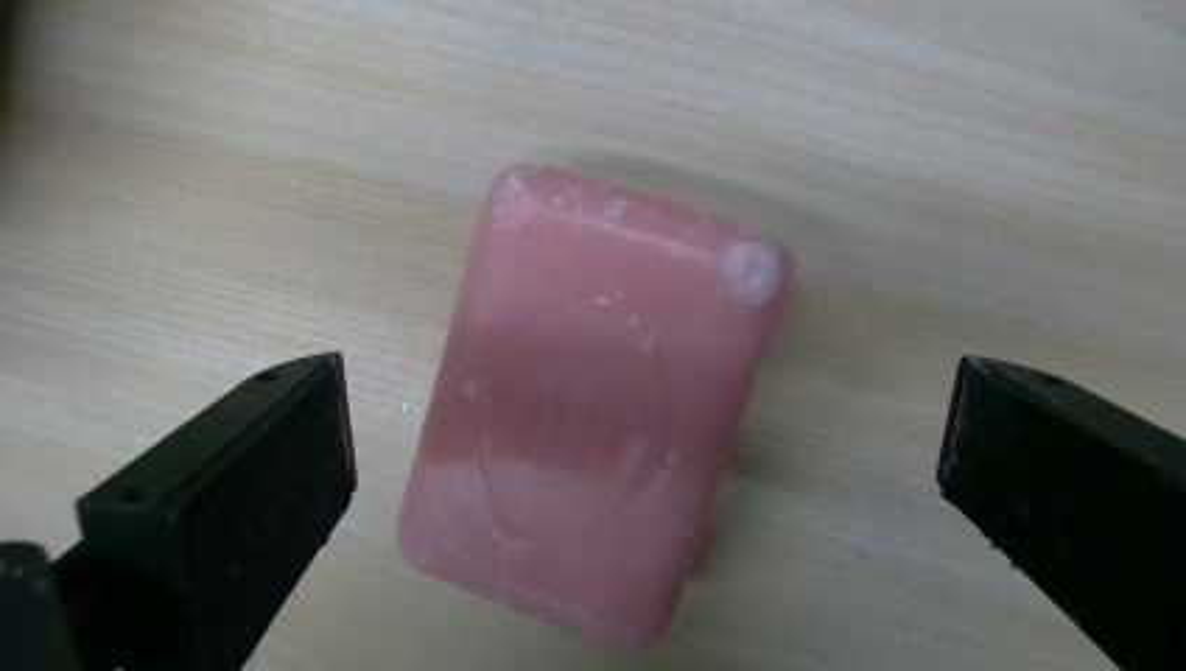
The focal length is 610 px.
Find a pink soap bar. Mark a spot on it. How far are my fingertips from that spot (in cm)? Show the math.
Where the fingertips would meet: pixel (640, 370), depth ≈ 11.2 cm
Pink soap bar: pixel (625, 289), depth ≈ 9.6 cm
Ahead = object depth - fingertip depth = 9.6 - 11.2 = -1.6 cm
Right of the fingertips ≈ -0.4 cm
Down from the fingertips ≈ -1.4 cm
Distance = √(ahead² + right² + down²) = √((-1.6)² + (-0.4)² + (-1.4)²) = 2.2 cm
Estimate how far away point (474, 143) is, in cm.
12.8
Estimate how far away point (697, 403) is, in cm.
9.7
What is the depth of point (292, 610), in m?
0.147
